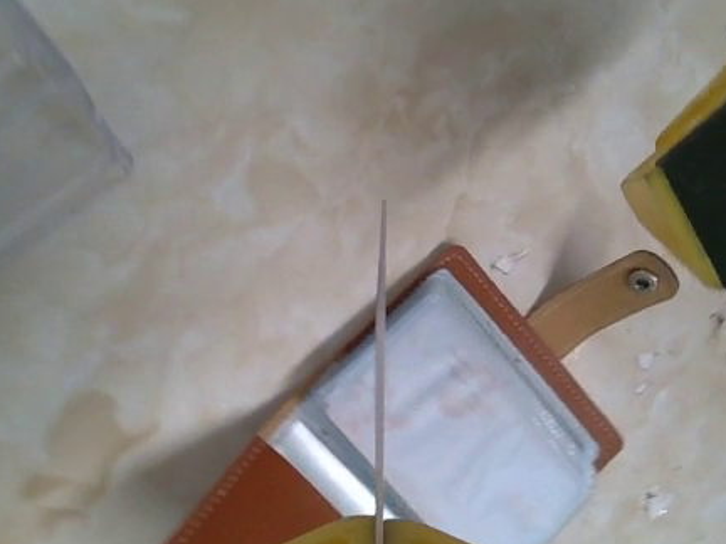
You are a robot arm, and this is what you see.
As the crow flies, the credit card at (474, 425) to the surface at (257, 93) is 136 millimeters.
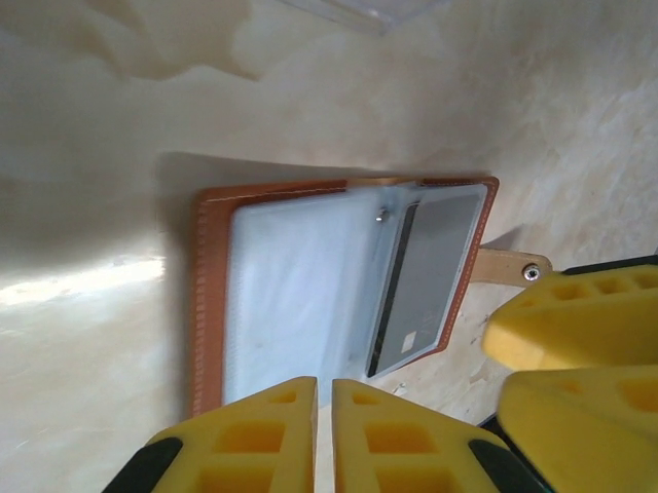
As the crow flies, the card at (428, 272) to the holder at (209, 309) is 106 millimeters.
